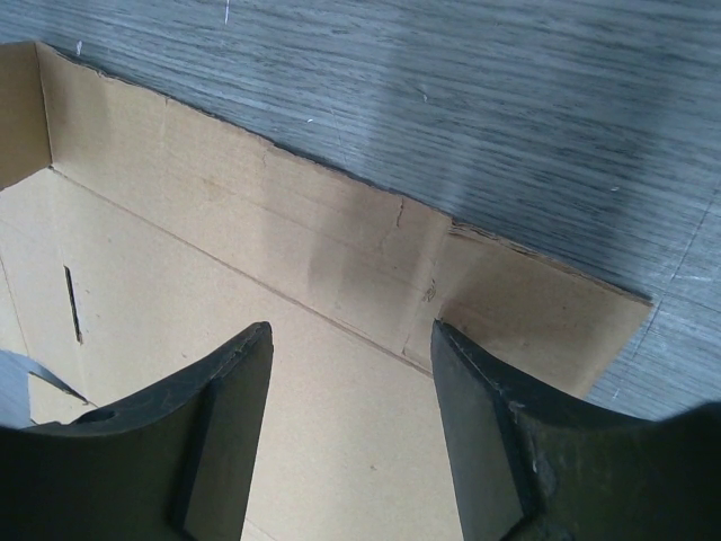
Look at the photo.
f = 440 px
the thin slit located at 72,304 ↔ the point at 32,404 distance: 18 centimetres
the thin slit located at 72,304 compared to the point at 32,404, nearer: The thin slit located at 72,304
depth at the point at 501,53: 11 centimetres
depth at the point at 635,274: 12 centimetres
